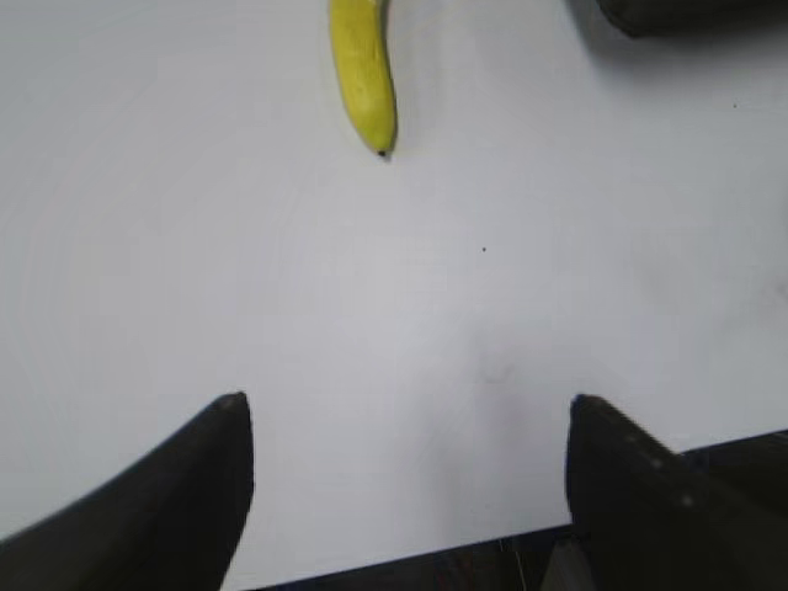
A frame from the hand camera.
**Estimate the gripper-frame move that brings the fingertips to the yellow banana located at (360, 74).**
left by 0.026 metres, then up by 0.060 metres, then forward by 0.270 metres

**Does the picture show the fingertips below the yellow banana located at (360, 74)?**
yep

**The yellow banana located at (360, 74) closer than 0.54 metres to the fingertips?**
yep

